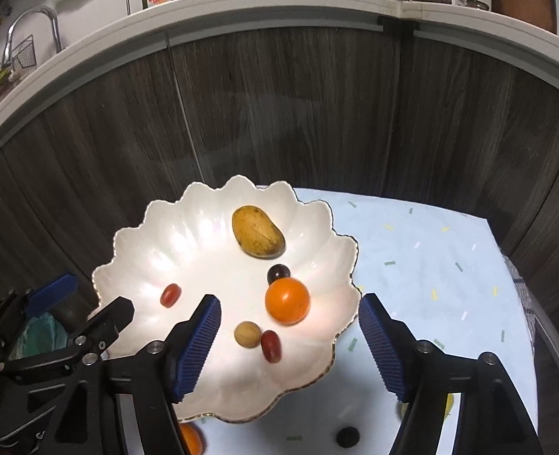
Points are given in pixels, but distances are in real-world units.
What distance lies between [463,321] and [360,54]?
1.550 ft

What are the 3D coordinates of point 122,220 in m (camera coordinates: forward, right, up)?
(0.437, -0.328, 0.017)

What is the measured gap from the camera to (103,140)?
0.324 meters

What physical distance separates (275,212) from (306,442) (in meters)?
0.258

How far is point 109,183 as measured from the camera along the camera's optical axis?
1.239 ft

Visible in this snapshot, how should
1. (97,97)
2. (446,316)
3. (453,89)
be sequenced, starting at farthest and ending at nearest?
(453,89) > (97,97) > (446,316)

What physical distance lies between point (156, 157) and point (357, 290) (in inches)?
15.26

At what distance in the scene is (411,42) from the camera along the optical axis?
0.331m

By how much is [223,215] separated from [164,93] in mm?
226

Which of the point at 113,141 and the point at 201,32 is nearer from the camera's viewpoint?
the point at 201,32

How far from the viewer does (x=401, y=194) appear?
560 mm

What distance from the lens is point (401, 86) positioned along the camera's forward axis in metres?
0.423

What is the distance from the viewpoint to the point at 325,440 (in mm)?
154

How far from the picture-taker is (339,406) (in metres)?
0.176

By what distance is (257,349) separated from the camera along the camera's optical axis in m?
0.218

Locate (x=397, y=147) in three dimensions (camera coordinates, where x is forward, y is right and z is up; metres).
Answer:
(0.516, 0.280, 0.191)

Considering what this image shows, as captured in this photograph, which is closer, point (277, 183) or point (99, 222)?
point (277, 183)

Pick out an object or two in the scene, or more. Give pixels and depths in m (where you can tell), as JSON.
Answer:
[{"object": "small brown round fruit", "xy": [247, 333], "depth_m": 0.215}, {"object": "yellow mango", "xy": [258, 231], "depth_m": 0.282}, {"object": "white scalloped plate", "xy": [146, 245], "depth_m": 0.285}, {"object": "yellow-green fruit", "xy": [448, 402]}, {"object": "dark grape", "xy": [348, 436], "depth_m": 0.147}, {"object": "light blue mat", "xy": [425, 269], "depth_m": 0.265}]
